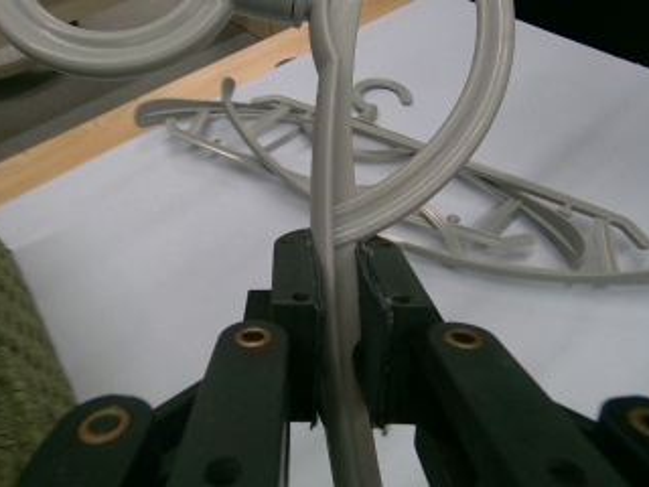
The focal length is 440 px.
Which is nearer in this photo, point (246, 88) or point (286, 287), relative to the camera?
point (286, 287)

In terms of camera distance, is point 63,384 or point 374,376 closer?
point 374,376

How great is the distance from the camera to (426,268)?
0.338 metres

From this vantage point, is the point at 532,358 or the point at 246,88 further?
the point at 246,88

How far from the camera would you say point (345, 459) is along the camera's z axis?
0.084 m

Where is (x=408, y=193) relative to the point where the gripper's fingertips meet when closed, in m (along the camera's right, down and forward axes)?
(0.017, -0.018, -0.022)

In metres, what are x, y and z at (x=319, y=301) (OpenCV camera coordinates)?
(-0.001, 0.010, 0.079)

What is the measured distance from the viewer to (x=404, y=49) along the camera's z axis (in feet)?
1.725

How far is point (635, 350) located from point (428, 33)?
41.4cm

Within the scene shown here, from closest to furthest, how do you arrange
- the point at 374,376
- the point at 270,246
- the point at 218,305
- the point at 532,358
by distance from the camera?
the point at 374,376 → the point at 532,358 → the point at 218,305 → the point at 270,246

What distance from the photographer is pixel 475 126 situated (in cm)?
9.3

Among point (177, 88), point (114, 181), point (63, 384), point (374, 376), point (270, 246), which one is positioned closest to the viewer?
point (374, 376)

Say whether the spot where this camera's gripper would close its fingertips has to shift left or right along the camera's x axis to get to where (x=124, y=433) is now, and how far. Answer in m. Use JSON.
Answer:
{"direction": "left", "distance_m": 0.025}

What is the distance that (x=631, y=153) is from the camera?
0.410 m

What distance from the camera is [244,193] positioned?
38.9 cm

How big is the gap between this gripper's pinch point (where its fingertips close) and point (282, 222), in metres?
0.258

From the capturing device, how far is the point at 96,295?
326 mm

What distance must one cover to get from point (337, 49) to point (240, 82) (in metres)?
0.456

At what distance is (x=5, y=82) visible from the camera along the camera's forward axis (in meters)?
1.581

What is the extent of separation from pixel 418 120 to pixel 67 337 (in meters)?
0.366

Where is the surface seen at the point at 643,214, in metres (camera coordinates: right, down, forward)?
(0.251, -0.023, 0.367)

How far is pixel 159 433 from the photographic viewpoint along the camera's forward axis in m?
0.060

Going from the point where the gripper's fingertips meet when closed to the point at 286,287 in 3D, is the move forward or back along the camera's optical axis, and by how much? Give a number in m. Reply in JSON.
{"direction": "back", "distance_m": 0.034}

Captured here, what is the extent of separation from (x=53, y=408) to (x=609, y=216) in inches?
15.77

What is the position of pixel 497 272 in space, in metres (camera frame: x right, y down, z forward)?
(0.126, 0.021, 0.332)

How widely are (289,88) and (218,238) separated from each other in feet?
0.697
